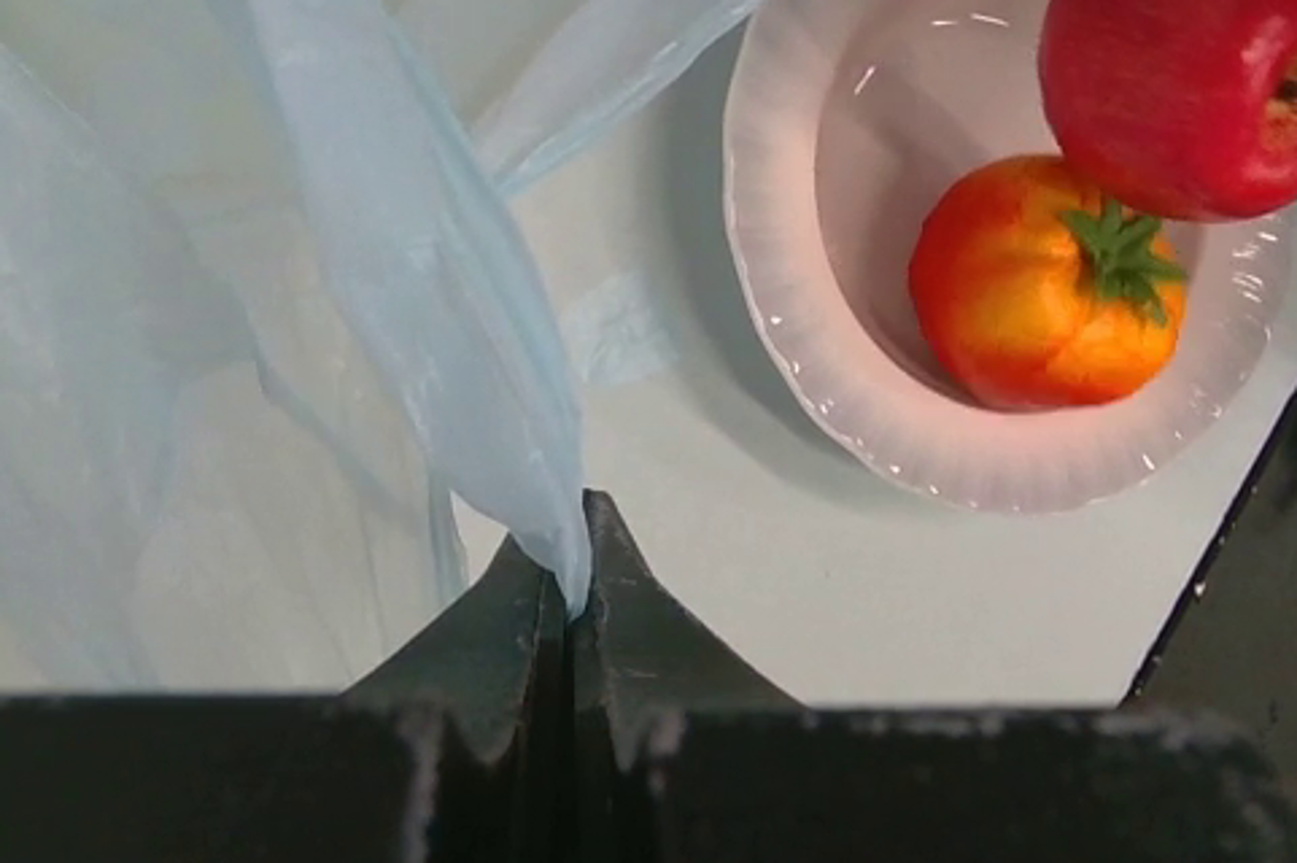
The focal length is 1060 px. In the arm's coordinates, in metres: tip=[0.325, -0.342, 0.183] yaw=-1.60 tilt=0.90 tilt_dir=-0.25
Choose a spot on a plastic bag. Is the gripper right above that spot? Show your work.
Plastic bag: pixel (252, 276)
Spot straight below the gripper: (424, 446)
Error right in the picture ≈ -0.049 m
Error up in the picture ≈ 0.050 m
Picture right, in the arm's axes = (cos(yaw), sin(yaw)) = (cos(-1.60), sin(-1.60)) = (-0.029, -1.000)
Picture up, in the arm's axes = (-sin(yaw), cos(yaw)) = (1.000, -0.029)
Move = error right × picture right + error up × picture up = -0.049 × (-0.029, -1.000) + 0.050 × (1.000, -0.029) = (0.051, 0.048) m
Goal = tip + move = (0.325, -0.342) + (0.051, 0.048) = (0.376, -0.294) m
Distance to move = √(0.051² + 0.048²) = 0.070 m
Lined up (within 0.02 m)? 0.070 ≥ 0.02, so no
